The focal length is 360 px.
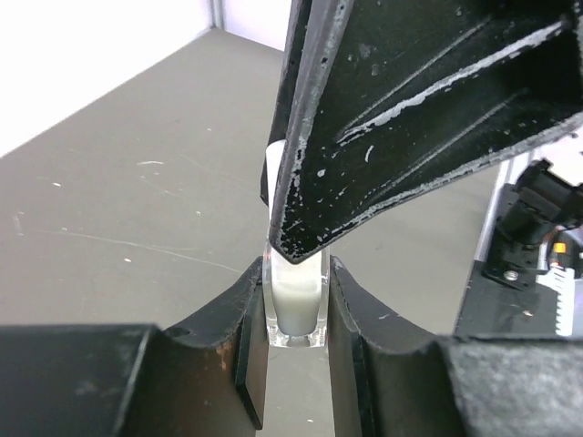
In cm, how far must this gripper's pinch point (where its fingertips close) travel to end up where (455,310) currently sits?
37.3

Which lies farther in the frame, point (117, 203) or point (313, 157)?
point (117, 203)

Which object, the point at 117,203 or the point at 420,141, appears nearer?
the point at 420,141

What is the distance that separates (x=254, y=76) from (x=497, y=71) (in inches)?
28.87

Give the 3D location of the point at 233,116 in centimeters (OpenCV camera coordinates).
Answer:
(-11.5, -18.9, 65.6)

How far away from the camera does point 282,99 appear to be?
0.090 meters

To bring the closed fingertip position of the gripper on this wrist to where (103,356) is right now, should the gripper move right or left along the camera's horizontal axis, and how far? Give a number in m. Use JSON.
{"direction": "left", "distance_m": 0.019}

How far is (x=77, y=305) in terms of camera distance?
0.420m

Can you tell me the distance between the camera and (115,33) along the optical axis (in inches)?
26.45

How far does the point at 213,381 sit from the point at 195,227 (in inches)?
18.32

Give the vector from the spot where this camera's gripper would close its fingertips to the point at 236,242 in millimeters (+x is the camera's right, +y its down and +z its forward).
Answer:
(-83, 13, 341)

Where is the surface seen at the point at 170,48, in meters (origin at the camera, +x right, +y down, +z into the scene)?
(-0.281, -0.382, 0.792)

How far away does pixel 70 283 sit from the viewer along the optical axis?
436 millimetres

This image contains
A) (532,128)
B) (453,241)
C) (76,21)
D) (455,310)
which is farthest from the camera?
(76,21)

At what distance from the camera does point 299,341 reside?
11.8 centimetres

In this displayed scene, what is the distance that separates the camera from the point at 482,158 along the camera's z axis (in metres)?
0.084

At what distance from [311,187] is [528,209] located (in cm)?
48.1

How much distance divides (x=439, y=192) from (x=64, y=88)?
26.64 inches

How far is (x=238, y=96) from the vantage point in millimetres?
698

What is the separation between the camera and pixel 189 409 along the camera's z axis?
52mm

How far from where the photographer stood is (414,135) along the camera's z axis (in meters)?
0.086

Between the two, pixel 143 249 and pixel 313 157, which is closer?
pixel 313 157

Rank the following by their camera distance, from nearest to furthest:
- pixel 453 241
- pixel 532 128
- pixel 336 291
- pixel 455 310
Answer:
pixel 532 128 → pixel 336 291 → pixel 455 310 → pixel 453 241

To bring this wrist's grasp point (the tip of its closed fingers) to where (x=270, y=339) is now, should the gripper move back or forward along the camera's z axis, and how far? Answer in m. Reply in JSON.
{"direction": "back", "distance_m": 0.029}

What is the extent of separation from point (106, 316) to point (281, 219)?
0.403m

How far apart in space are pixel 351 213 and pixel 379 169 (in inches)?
0.56

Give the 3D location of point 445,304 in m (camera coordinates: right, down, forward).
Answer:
(0.192, 0.109, 0.453)
